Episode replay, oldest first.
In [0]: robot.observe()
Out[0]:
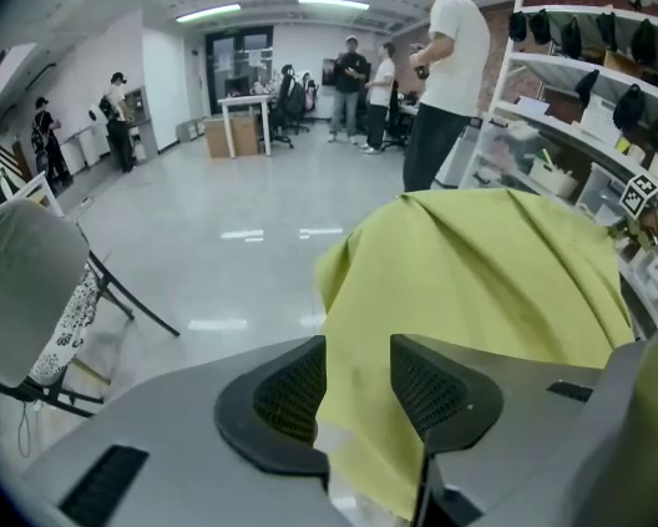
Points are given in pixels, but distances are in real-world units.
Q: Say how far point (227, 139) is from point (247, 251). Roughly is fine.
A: 1.9 m
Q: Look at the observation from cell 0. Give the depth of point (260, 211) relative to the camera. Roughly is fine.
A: 1.4 m
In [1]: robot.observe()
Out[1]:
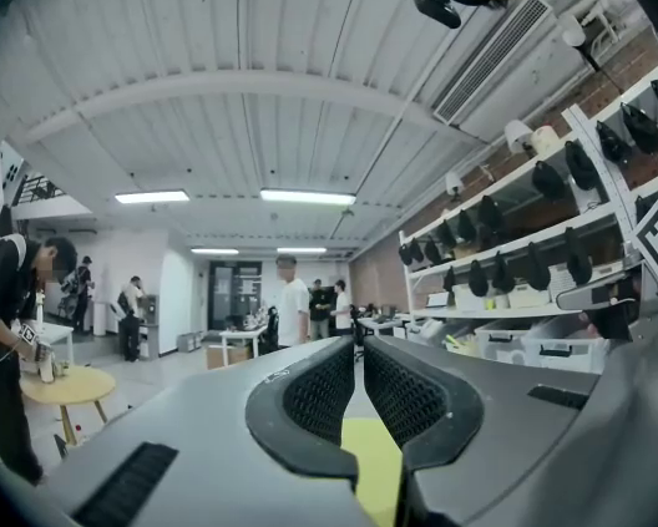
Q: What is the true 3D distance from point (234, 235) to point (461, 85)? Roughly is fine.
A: 5.1 m
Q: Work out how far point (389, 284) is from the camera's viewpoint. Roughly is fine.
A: 3.9 m
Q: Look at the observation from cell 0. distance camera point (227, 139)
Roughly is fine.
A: 2.0 m
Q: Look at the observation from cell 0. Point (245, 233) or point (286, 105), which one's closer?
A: point (245, 233)
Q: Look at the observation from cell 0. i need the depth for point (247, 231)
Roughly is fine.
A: 1.2 m
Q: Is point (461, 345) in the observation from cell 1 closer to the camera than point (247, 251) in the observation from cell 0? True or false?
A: false
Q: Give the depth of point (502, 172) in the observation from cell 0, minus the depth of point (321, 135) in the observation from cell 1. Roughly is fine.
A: -0.8 m
